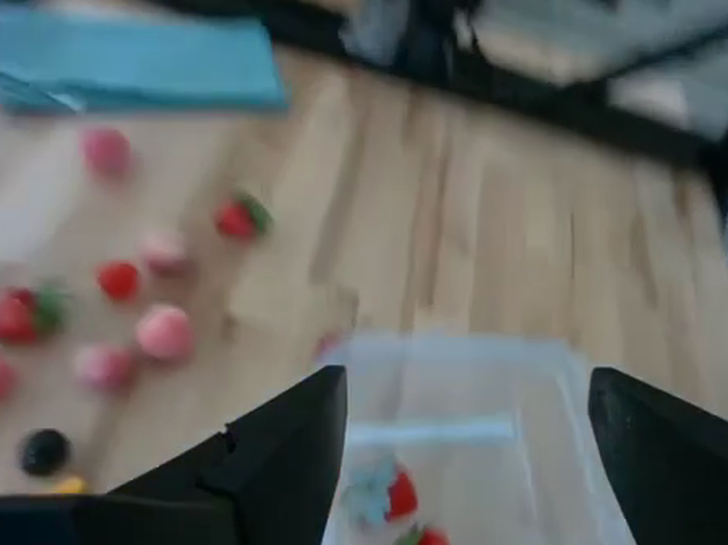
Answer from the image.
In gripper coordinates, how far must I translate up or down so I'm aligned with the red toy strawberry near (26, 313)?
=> down 2.3 in
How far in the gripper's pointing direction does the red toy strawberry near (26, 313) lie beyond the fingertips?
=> 7.3 in
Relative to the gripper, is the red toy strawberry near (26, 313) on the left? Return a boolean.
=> true
